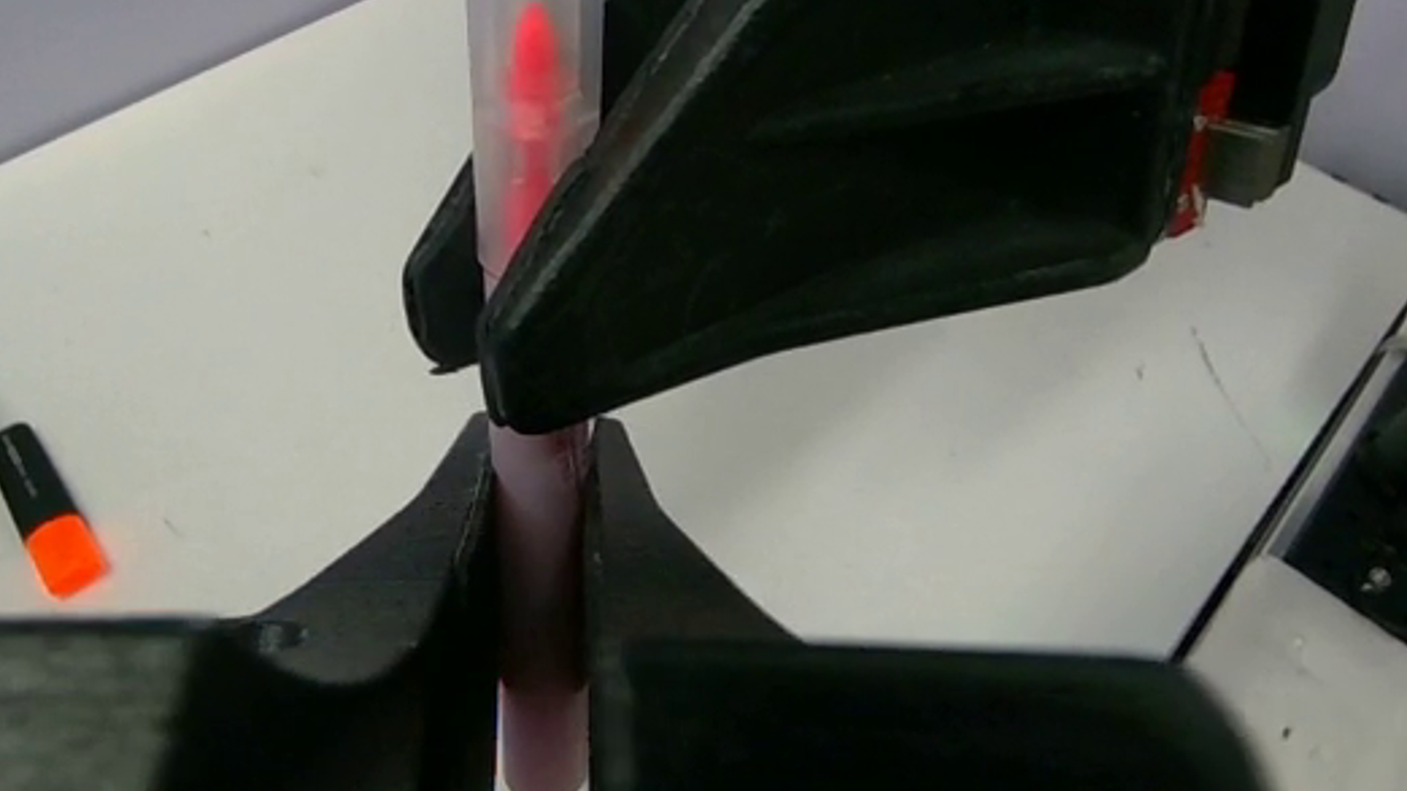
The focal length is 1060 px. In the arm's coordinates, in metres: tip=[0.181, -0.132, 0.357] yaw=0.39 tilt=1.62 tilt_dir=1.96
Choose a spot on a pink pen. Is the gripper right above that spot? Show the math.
Pink pen: at (536, 63)
Going straight down, the gripper lands at: (551, 437)
Offset right in the image ~ -0.002 m
Offset up in the image ~ -0.009 m, after correcting for the viewing angle (in raw pixels, the point is above the landing spot)
Image right, in the arm's axes = (cos(yaw), sin(yaw)) = (cos(0.39), sin(0.39)) = (0.925, 0.380)
Image up, in the arm's axes = (-sin(yaw), cos(yaw)) = (-0.380, 0.925)
Move = offset right * image right + offset up * image up = -0.002 * (0.925, 0.380) + (-0.009) * (-0.380, 0.925) = (0.002, -0.009) m
Target = tip + move = (0.181, -0.132) + (0.002, -0.009) = (0.183, -0.141) m
Length of the move = sqrt(0.002**2 + (-0.009)**2) = 0.009 m
Lined up (within 0.02 m)? 0.009 < 0.02, so yes
